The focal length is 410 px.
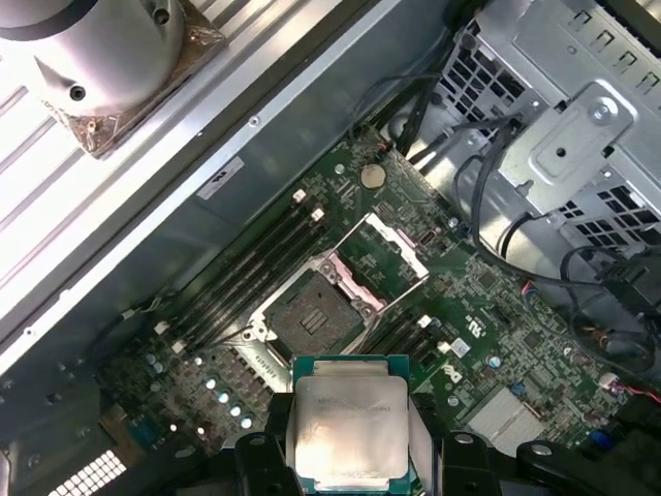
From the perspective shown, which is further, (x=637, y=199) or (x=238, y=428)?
(x=238, y=428)

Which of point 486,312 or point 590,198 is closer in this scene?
point 590,198

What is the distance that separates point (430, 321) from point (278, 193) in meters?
0.155

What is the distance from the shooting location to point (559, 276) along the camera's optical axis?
338 millimetres

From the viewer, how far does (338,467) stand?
15.3 cm

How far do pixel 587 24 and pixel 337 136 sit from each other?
0.178 metres

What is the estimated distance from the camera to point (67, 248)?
14.18 inches

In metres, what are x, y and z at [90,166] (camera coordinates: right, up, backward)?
(-0.214, 0.077, -0.366)

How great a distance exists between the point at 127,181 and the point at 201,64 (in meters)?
0.123

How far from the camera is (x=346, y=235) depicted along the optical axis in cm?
32.8

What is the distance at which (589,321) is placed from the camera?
32.1cm

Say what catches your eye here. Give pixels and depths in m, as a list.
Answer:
- cpu cover (384, 251): 0.329 m

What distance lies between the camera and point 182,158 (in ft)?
0.604

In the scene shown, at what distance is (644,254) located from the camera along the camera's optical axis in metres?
0.267

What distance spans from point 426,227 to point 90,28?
0.283 metres

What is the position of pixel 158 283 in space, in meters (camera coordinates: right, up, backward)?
(-0.122, -0.022, -0.293)

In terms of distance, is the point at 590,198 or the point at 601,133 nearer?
the point at 601,133

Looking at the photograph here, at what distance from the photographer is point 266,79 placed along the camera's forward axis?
185 millimetres
